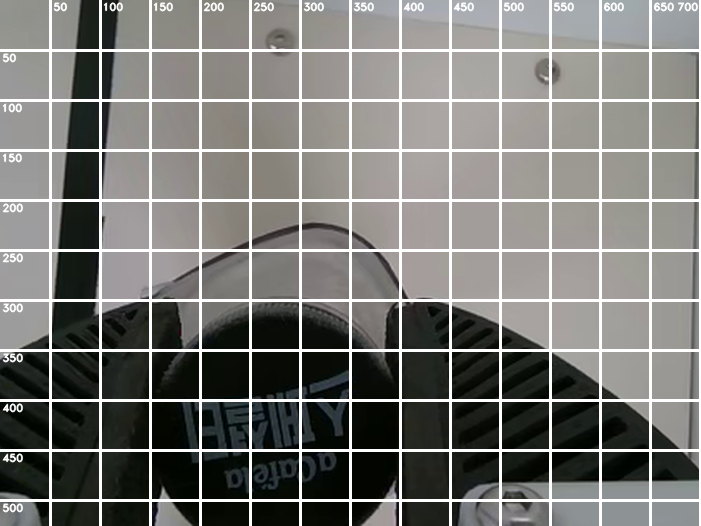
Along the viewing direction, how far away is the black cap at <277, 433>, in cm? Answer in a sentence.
It's about 9.4 cm away.

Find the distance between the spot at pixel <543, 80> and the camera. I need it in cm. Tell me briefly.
34.5 cm.

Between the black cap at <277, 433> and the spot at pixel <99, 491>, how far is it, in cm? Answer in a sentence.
They're about 2.8 cm apart.

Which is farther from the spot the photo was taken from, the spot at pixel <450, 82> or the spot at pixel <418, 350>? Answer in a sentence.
The spot at pixel <450, 82> is farther.

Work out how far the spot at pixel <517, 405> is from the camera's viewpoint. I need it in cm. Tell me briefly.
About 8.7 cm from the camera.

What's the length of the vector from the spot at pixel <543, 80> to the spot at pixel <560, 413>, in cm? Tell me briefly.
29.4 cm

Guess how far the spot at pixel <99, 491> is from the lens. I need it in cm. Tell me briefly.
Estimated at 7.3 cm.

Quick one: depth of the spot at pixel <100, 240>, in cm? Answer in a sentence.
I'd say 30.6 cm.

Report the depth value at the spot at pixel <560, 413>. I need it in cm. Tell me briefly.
Close to 8.4 cm.

